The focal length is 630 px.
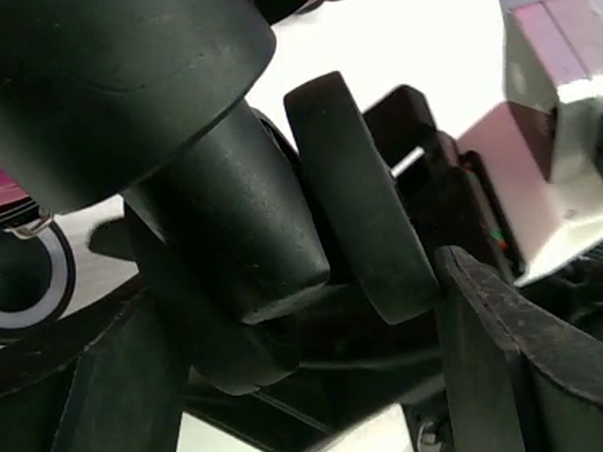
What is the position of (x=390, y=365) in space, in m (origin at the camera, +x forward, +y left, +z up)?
(0.184, -0.026, -0.040)

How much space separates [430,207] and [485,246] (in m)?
0.028

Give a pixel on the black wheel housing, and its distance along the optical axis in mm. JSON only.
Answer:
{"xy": [97, 8], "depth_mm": 78}

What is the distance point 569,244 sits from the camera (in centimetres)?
18.8

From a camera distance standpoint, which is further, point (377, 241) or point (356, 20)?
point (356, 20)

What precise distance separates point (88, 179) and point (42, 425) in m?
0.033

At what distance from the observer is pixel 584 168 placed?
0.181m

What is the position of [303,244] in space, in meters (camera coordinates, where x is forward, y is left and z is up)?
(0.115, 0.000, -0.003)

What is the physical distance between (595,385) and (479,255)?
12.1 cm

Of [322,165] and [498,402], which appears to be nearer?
[498,402]

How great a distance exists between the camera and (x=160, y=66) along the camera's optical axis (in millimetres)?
86

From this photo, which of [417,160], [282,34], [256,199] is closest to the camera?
[256,199]

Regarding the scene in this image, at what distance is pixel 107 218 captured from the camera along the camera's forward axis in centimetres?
32.2

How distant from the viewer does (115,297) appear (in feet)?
0.386

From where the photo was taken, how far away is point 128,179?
93 millimetres

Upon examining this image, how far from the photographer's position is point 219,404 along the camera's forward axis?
0.210 meters

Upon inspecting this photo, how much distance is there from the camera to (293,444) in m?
0.217

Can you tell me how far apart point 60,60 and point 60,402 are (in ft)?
0.144
